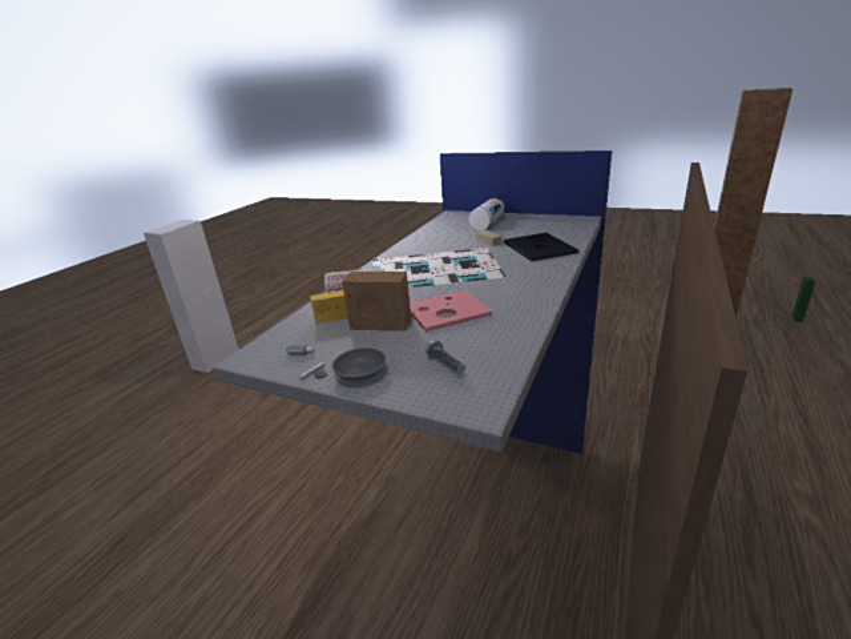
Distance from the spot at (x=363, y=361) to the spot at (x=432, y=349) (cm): 11.4 centimeters
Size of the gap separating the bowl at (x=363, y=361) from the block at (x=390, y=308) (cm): 9.5 centimeters
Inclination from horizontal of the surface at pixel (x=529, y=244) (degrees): 3 degrees
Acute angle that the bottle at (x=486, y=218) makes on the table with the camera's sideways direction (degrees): 62 degrees
